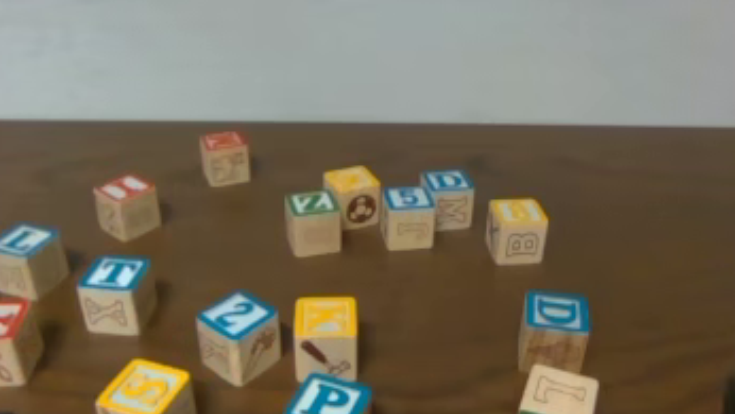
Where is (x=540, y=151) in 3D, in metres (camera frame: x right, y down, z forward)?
(0.147, -0.047, 0.587)

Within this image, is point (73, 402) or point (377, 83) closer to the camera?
point (73, 402)

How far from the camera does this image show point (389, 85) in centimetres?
61.5

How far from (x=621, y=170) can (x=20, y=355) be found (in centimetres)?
44.9

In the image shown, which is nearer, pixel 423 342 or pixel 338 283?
pixel 423 342

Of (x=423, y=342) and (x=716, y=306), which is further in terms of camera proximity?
(x=716, y=306)

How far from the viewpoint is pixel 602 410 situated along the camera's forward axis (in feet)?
1.087

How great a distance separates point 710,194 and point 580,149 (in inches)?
4.36

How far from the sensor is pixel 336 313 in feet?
1.118

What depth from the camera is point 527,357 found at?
349 mm

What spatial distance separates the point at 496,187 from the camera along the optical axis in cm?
52.8

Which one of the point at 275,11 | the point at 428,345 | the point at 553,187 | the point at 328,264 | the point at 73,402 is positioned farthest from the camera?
the point at 275,11

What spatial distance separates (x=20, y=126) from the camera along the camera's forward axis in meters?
0.609

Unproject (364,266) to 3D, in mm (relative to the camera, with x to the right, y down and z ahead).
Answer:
(-2, 37, 432)

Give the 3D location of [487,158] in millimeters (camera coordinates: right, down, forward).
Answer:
(100, -40, 573)

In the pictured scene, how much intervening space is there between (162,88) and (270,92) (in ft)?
0.312

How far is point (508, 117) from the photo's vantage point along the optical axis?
63.2 centimetres

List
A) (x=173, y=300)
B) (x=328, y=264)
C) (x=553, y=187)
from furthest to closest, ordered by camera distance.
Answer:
(x=553, y=187) → (x=328, y=264) → (x=173, y=300)

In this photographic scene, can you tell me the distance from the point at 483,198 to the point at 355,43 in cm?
18.4

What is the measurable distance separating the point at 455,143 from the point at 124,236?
0.941 ft

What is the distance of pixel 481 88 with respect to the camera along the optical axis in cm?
61.7

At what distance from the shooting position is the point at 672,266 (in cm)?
44.1

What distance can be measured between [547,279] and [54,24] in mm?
452
